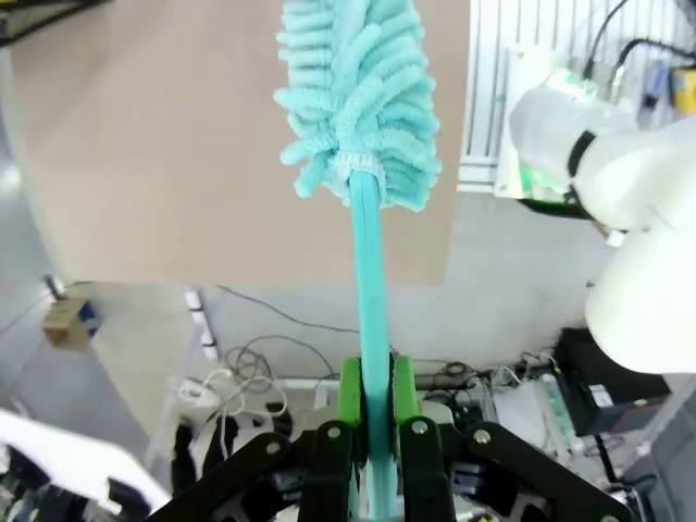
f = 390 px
How much distance separates the camera from the spot at (431, 492)? Use meters. Number only.

0.079

Tell me how far into the scene the spot at (294, 200) sits, measured from the camera. Use meters. Number only.

0.467

The spot at (419, 394) closer than 3 meters to the lens? Answer yes or no.

yes

Can you estimate how far the spot at (497, 357) is from the spot at (319, 195)? Use meters. Number only.

1.630

